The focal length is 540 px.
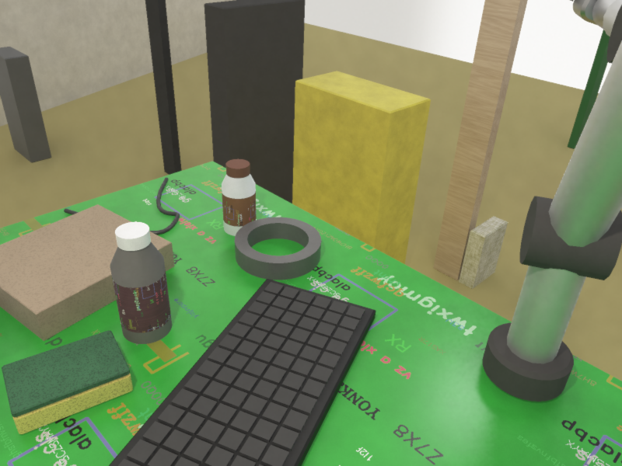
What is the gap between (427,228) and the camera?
7.756 feet

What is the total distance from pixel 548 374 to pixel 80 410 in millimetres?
407

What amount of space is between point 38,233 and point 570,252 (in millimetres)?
565

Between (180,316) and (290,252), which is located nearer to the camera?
(180,316)

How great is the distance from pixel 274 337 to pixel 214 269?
158 mm

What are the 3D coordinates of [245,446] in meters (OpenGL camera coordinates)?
(-0.051, -0.167, -0.421)

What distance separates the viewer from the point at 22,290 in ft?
1.78

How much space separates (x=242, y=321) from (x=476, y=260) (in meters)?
1.54

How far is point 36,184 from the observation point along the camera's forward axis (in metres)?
2.57

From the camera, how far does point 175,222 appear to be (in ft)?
2.39

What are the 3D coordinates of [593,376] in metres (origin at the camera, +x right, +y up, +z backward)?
(0.274, -0.139, -0.523)

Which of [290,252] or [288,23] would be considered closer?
[290,252]

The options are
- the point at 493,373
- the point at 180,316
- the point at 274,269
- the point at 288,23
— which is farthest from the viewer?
the point at 288,23

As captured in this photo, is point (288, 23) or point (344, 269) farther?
point (288, 23)

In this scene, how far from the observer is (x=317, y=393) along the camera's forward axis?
0.47 metres

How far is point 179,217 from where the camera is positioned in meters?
0.74

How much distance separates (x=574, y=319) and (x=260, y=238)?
5.106ft

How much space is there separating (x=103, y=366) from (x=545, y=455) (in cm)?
38.1

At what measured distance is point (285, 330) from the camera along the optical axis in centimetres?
53.7

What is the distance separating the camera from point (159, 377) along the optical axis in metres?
0.50

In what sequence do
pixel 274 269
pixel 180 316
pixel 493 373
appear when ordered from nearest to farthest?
1. pixel 493 373
2. pixel 180 316
3. pixel 274 269

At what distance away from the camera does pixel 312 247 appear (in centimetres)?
65.4

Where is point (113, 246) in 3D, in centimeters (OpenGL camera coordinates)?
(-22.7, -1.6, -61.9)
